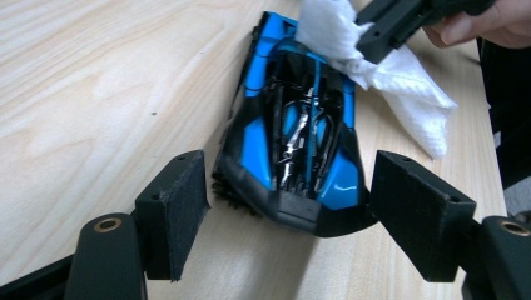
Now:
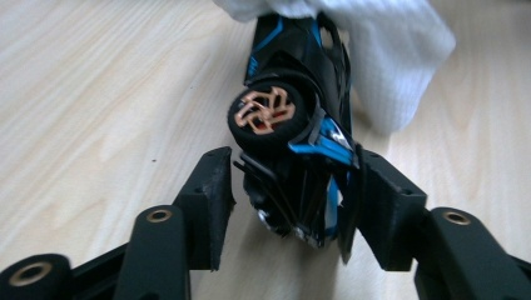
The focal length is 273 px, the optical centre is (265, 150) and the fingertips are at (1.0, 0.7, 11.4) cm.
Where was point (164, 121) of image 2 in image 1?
[169, 77]
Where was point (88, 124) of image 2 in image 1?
[82, 54]
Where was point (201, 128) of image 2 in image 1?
[206, 95]
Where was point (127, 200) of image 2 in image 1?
[119, 146]
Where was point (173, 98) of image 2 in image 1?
[181, 57]
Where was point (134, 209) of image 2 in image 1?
[126, 158]
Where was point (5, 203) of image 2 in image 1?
out of view
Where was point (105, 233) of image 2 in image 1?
[91, 174]
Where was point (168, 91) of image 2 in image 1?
[177, 49]
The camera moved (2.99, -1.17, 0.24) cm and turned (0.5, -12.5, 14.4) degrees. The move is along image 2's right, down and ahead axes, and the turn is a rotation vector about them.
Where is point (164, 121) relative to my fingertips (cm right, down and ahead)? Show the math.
In image 1: (169, 77)
Lens distortion: small
Corrected for the turn = (169, 77) rotated by (-0.5, 12.5, -14.4) degrees = (218, 101)
Parallax in x = 218 - 164 = 54 px
Pixels from centre = 218 - 265 = -47 px
Depth = (focal length * move right - pixels from centre * move ahead) / parallax = (273 * 2.99 - (-47) * 0.24) / 54 = (816.27 - (-11.28)) / 54 = 827.55 / 54 = 15.3 cm
Right of the camera = (x - centre x) * depth / focal length = (164 - 265) * 15.3 / 273 = -5.7 cm
Down from the camera = (y - centre y) * depth / focal length = (121 - 150) * 15.3 / 273 = -1.6 cm
Offset = (right, down, depth) - fingertips = (-5.7, -1.6, 15.3) - (1.0, 0.7, 11.4) = (-6.7, -2.3, 3.9) cm
Is that point where the fingertips would close? no
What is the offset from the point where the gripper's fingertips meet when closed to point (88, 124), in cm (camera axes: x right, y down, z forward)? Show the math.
In image 1: (82, 54)
Lens distortion: small
Corrected for the turn = (82, 54) rotated by (-0.5, 12.5, -14.4) degrees = (143, 103)
Parallax in x = 143 - 88 = 55 px
Pixels from centre = 143 - 265 = -122 px
Depth = (focal length * move right - pixels from centre * move ahead) / parallax = (273 * 2.99 - (-122) * 0.24) / 55 = (816.27 - (-29.28)) / 55 = 845.55 / 55 = 15.4 cm
Right of the camera = (x - centre x) * depth / focal length = (88 - 265) * 15.4 / 273 = -10.0 cm
Down from the camera = (y - centre y) * depth / focal length = (124 - 150) * 15.4 / 273 = -1.5 cm
Offset = (right, down, depth) - fingertips = (-10.0, -1.5, 15.4) - (1.0, 0.7, 11.4) = (-11.0, -2.2, 4.0) cm
Is that point where the fingertips would close? no
